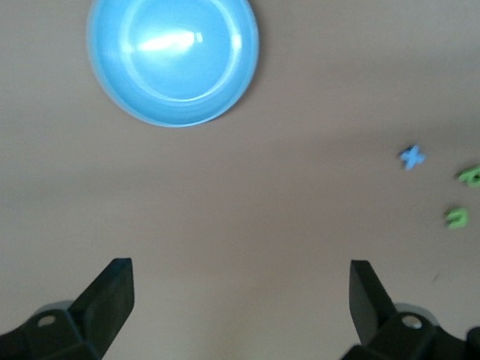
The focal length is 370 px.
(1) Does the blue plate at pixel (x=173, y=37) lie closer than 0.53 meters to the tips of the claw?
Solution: yes
